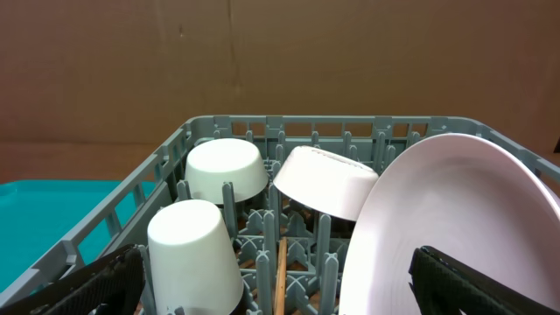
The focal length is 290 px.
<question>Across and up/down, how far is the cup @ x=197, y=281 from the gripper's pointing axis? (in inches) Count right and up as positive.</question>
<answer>(-2.4, -4.0)</answer>
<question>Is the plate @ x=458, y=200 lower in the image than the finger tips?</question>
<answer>No.</answer>
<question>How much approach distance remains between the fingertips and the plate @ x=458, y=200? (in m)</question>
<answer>0.079</answer>
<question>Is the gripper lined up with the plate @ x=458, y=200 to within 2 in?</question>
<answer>No.</answer>
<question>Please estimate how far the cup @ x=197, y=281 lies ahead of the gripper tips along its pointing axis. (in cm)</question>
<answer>8.2</answer>
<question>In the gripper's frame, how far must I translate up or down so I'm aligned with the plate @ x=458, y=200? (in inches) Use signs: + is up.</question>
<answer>-1.1</answer>
